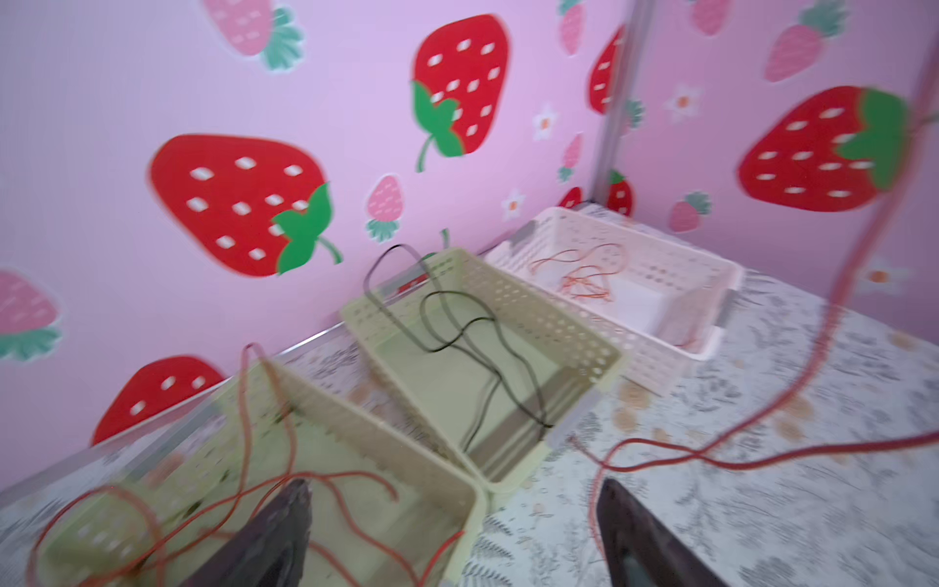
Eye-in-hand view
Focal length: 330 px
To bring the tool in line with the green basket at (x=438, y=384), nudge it left.
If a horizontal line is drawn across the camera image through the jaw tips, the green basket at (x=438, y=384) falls above it.
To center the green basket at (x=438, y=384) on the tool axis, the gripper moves 2 centimeters left and 19 centimeters down.
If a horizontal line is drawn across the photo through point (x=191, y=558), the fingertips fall above it.
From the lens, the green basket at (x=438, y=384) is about 43 centimeters away.
